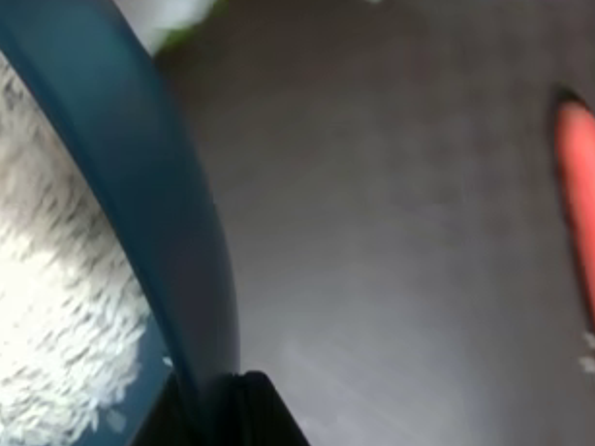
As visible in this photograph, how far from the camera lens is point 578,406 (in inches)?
11.36

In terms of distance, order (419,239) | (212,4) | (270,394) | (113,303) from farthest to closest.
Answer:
(419,239), (212,4), (113,303), (270,394)

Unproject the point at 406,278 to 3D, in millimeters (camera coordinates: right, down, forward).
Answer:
(44, 23, 274)

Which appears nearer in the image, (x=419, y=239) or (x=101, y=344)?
(x=101, y=344)

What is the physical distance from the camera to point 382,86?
0.26 meters

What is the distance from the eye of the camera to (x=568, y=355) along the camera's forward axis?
0.932 feet

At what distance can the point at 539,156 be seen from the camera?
10.49 inches

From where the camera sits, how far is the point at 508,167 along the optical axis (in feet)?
0.88

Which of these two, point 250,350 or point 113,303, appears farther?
point 250,350

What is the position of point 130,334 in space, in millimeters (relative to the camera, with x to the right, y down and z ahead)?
(-35, 23, 130)

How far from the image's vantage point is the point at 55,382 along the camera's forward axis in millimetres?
142

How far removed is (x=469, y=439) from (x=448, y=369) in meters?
0.03

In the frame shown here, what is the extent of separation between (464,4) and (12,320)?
20.5 cm

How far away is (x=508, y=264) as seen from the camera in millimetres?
275

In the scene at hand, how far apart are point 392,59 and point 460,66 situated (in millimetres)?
27

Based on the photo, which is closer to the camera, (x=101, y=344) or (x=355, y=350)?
(x=101, y=344)

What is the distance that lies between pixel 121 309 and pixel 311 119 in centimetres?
15.0

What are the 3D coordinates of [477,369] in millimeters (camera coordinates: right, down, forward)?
(75, 62, 283)

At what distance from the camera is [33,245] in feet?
0.43

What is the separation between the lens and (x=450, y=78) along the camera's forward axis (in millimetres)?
259

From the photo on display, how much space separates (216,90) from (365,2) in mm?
69

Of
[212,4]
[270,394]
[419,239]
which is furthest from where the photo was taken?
[419,239]

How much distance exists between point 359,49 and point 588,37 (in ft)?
0.29
